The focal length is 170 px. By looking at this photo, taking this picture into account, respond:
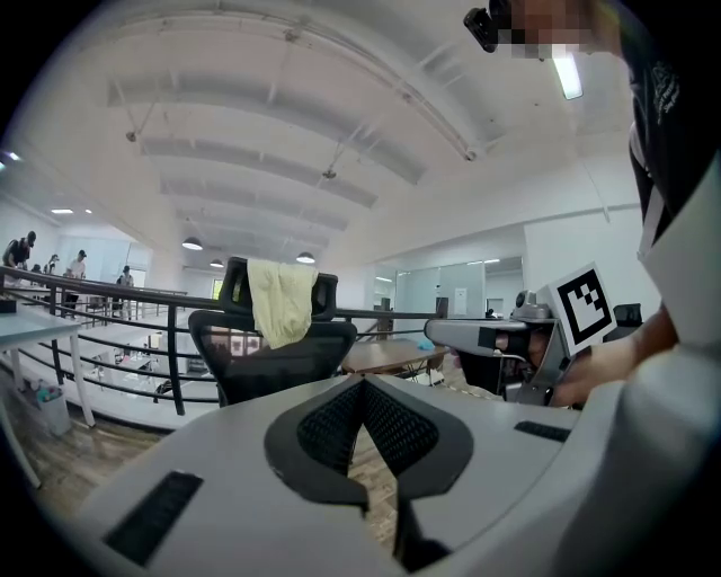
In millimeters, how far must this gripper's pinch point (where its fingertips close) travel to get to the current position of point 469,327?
107

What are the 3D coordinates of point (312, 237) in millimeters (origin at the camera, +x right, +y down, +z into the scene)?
(-1567, -1693, 5324)

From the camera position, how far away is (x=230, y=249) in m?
5.090

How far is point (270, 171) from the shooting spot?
2717mm

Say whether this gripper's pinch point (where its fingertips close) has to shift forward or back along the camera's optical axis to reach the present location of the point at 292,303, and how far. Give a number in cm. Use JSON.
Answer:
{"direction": "forward", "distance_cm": 21.6}

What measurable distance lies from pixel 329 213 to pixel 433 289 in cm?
366.9

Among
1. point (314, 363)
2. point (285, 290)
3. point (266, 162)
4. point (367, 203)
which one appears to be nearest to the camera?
point (285, 290)

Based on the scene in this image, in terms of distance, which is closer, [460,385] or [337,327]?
[337,327]

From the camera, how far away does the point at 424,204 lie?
2.889 metres

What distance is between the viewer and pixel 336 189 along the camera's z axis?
3405 mm

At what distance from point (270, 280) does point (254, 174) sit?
3937 millimetres

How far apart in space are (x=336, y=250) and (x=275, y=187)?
2.556m

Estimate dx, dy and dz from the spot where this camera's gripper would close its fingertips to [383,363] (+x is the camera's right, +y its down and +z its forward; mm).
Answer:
(137, 418, 907)

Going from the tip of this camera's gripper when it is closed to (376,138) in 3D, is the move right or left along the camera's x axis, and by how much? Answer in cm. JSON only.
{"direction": "right", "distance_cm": 24.5}

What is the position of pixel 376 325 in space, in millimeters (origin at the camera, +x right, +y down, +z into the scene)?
(368, 822, 3781)

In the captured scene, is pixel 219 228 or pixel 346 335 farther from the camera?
pixel 219 228

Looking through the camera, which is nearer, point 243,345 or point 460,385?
point 243,345

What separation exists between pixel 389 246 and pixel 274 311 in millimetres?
3468

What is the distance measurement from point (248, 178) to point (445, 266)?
17.822ft

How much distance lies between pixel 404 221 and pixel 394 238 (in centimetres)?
40.4

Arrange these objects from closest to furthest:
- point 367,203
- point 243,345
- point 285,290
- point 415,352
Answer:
point 285,290 → point 243,345 → point 415,352 → point 367,203

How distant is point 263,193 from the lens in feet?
10.985

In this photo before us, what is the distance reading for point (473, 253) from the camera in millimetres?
3384

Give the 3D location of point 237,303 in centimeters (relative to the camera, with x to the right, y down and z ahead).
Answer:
(-34.0, 4.1, 40.9)

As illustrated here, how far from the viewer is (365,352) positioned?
1.315 metres

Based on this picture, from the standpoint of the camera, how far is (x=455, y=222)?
95.42 inches

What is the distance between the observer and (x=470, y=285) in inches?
159.80
